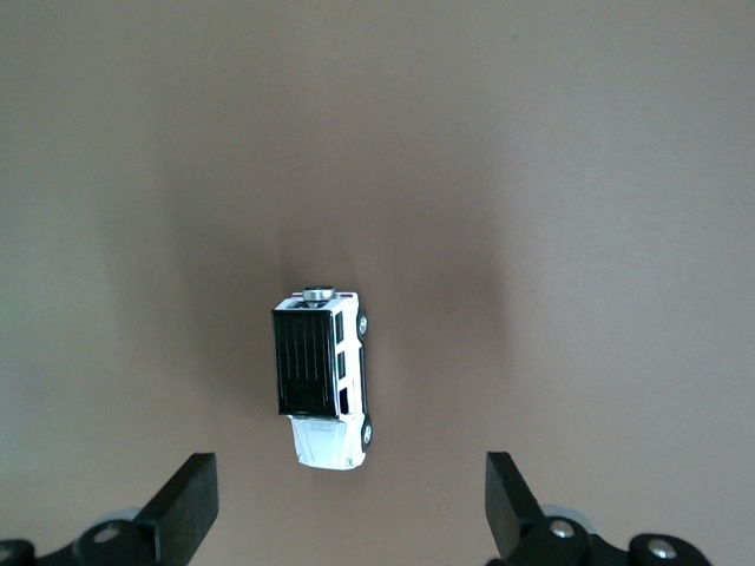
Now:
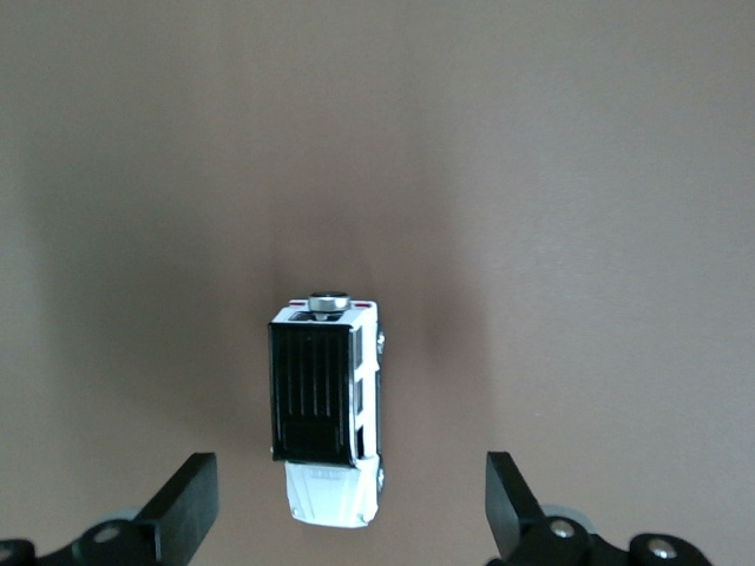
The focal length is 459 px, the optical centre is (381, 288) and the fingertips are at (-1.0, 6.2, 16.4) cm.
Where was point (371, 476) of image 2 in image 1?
[356, 429]
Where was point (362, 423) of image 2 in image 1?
[345, 386]
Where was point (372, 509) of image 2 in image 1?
[359, 456]
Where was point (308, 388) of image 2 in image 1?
[301, 359]
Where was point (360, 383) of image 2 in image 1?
[341, 355]
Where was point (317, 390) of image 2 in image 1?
[308, 360]
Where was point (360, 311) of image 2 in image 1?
[341, 300]
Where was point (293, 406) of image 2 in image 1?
[291, 372]
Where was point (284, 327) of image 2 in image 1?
[282, 313]
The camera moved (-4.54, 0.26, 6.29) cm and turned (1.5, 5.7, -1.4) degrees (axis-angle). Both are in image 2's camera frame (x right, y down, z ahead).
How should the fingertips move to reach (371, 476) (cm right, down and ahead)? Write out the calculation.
Same point in image 1: (356, 429)
Lens distortion: small
Corrected for the turn = (356, 429) rotated by (-1.5, -5.7, 1.4) degrees = (306, 443)
Parallax in x = 306 - 371 = -65 px
Pixels from centre = 306 - 381 = -75 px
Depth = (focal length * move right - pixels from centre * move ahead) / parallax = (459 * (-4.54) - (-75) * 6.29) / (-65) = (-2083.86 - (-471.75)) / (-65) = -1612.11 / (-65) = 24.8 cm
Right of the camera ~ -0.6 cm
Down from the camera ~ 10.3 cm
Offset = (right, down, depth) - fingertips = (-0.6, 10.3, 24.8) - (-1.0, 6.2, 16.4) = (0.4, 4.1, 8.4) cm
Between the fingers? no
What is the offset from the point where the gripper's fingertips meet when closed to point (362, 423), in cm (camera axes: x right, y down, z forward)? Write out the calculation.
Same point in image 1: (345, 386)
Lens distortion: small
Corrected for the turn = (345, 386) rotated by (-1.5, -5.7, 1.4) degrees = (296, 399)
Parallax in x = 296 - 362 = -66 px
Pixels from centre = 296 - 381 = -85 px
Depth = (focal length * move right - pixels from centre * move ahead) / parallax = (459 * (-4.54) - (-85) * 6.29) / (-66) = (-2083.86 - (-534.65)) / (-66) = -1549.21 / (-66) = 23.5 cm
Right of the camera = (x - centre x) * depth / focal length = (362 - 381) * 23.5 / 459 = -1.0 cm
Down from the camera = (y - centre y) * depth / focal length = (423 - 288) * 23.5 / 459 = 6.9 cm
Offset = (right, down, depth) - fingertips = (-1.0, 6.9, 23.5) - (-1.0, 6.2, 16.4) = (0.0, 0.7, 7.1) cm
Between the fingers? no
